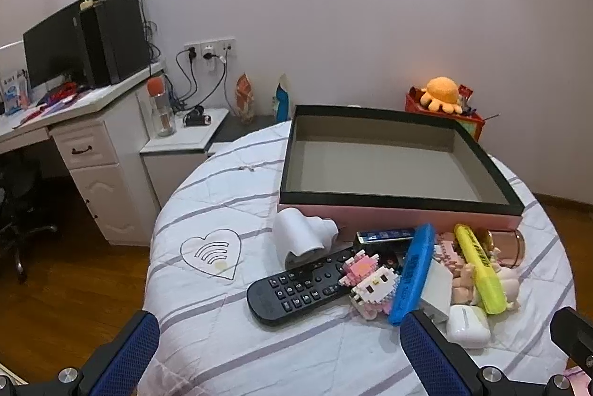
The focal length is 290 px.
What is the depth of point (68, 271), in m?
1.211
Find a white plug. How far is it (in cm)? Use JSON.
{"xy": [304, 235], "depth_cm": 24.2}
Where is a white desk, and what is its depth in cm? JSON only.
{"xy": [61, 116], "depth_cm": 80.7}
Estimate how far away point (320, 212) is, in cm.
27.8
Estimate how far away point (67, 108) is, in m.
0.806
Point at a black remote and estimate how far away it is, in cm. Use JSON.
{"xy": [298, 290], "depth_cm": 24.1}
